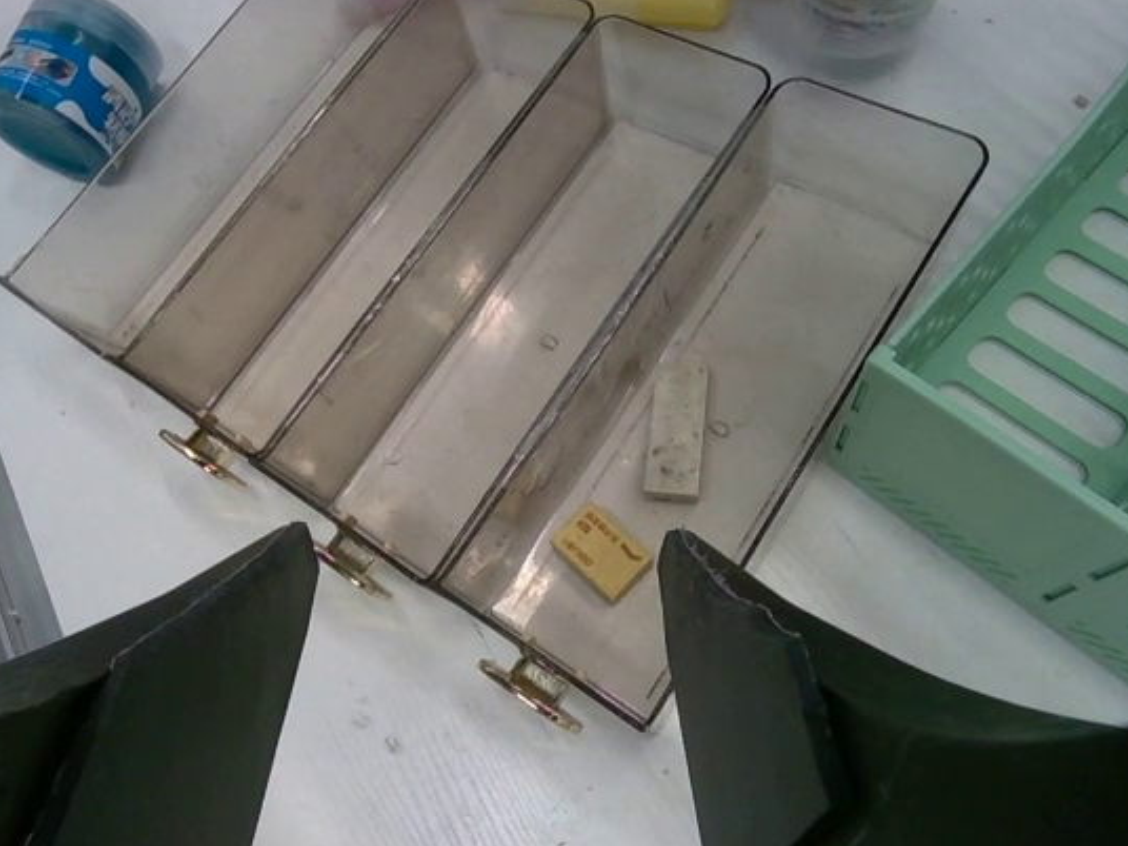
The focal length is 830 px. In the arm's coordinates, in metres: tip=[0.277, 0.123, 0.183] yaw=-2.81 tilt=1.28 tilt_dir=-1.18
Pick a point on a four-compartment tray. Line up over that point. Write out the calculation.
Four-compartment tray: at (457, 320)
Where the gripper would land: (587, 671)
Gap right in the picture ≈ -0.052 m
Gap up in the picture ≈ 0.147 m
Picture right, in the arm's axes = (cos(yaw), sin(yaw)) = (cos(-2.81), sin(-2.81)) = (-0.946, -0.326)
Picture up, in the arm's axes = (-sin(yaw), cos(yaw)) = (0.326, -0.946)
Move = gap right * picture right + gap up * picture up = -0.052 * (-0.946, -0.326) + 0.147 * (0.326, -0.946) = (0.097, -0.122) m
Goal = tip + move = (0.277, 0.123) + (0.097, -0.122) = (0.374, 0.001) m
Length of the move = sqrt(0.097^2 + (-0.122)^2) = 0.156 m
Lined up already (within 0.02 m)? 0.156 >= 0.02, so no
